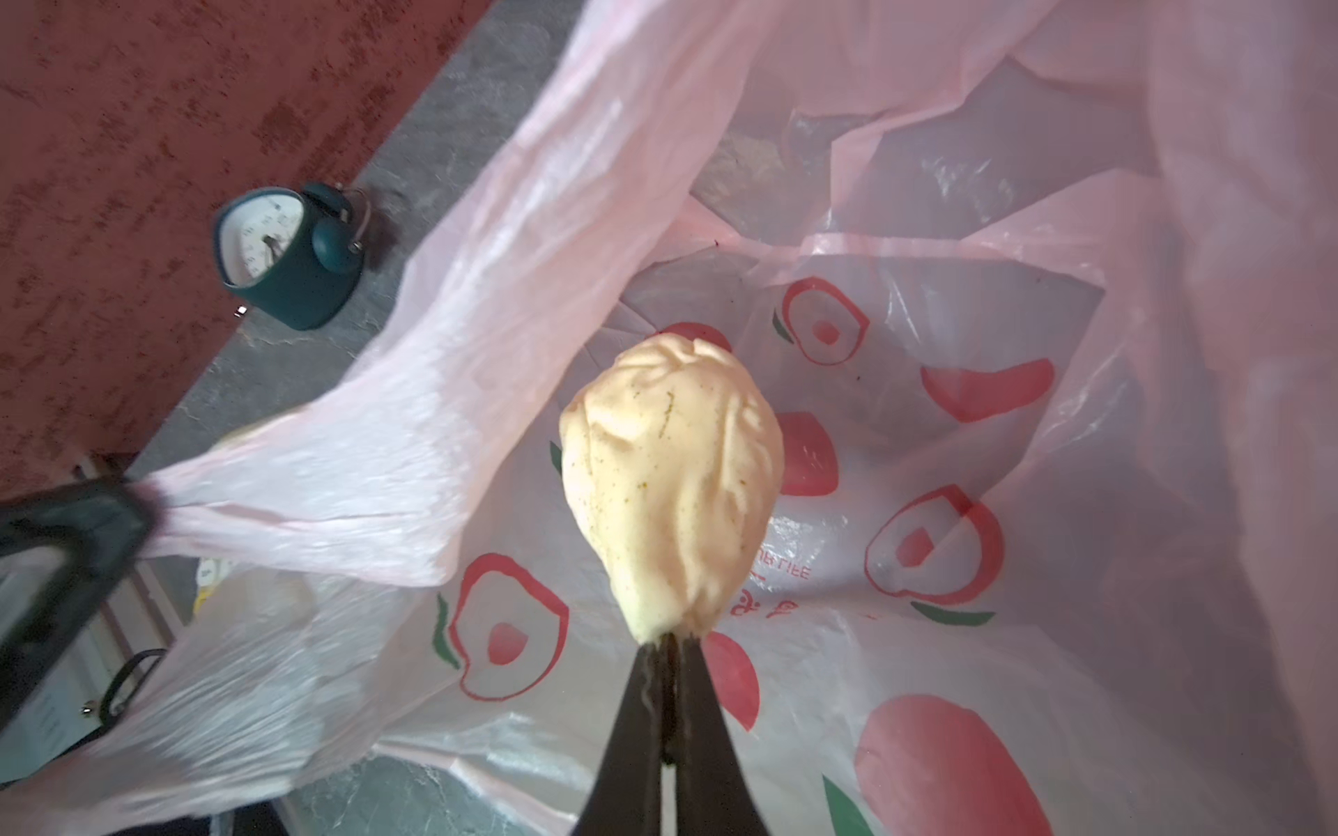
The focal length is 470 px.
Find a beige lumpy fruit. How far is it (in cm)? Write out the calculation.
Pixel: (699, 485)
Endpoints: (620, 355), (736, 593)
Apparent size = sqrt((736 - 620)^2 + (593 - 355)^2) = 265 px
Actual size ≈ 6.5 cm
Distance = focal length * actual size / apparent size = 470 * 6.5 / 265 = 11.5 cm
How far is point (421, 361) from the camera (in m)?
0.096
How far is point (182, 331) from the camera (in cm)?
41.6
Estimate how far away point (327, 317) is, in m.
0.368
